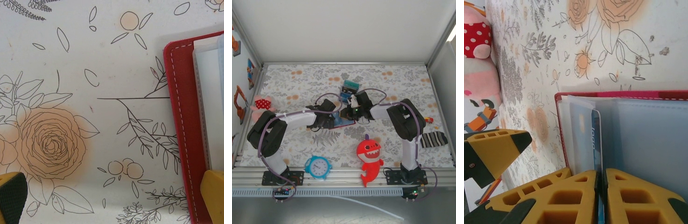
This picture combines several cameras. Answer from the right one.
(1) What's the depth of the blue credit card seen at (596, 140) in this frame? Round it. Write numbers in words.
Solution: Four inches
